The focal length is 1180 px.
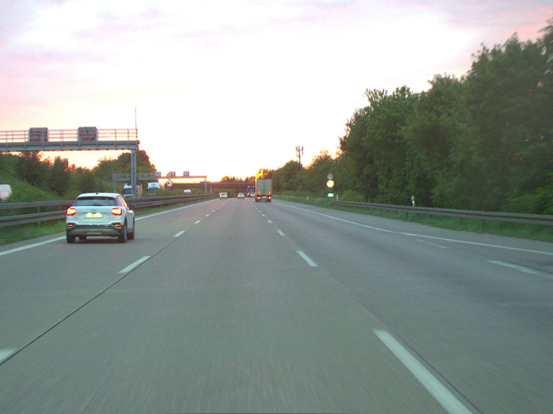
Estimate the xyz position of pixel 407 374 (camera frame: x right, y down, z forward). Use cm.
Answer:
(111, 142, 1006)

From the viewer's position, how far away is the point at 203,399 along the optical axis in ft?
28.8

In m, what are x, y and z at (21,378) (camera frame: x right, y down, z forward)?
(-2.11, 1.41, 9.77)

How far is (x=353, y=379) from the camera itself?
32.0ft

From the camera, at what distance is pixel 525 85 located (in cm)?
5808

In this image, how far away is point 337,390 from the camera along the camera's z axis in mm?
9120

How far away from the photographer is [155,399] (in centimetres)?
880

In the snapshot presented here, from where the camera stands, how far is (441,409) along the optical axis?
838 centimetres

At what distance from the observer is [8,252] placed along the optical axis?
29.6m

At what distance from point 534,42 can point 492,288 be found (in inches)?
1623

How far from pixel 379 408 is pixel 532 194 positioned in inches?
1983

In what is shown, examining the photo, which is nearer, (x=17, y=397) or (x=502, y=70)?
(x=17, y=397)

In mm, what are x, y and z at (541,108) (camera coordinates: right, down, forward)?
(12577, -4668, 56367)

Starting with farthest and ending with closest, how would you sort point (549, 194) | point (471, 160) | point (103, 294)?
point (471, 160) > point (549, 194) > point (103, 294)

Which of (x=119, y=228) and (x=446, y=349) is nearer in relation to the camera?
(x=446, y=349)

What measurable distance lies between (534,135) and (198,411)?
49.5m

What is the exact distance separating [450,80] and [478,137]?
9.38 metres

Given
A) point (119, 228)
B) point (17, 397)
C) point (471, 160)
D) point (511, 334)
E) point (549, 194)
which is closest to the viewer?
point (17, 397)

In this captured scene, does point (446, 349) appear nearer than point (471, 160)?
Yes

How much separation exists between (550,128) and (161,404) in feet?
169

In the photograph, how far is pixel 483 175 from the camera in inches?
2778

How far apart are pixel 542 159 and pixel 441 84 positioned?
2468 centimetres

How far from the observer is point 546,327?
45.3ft
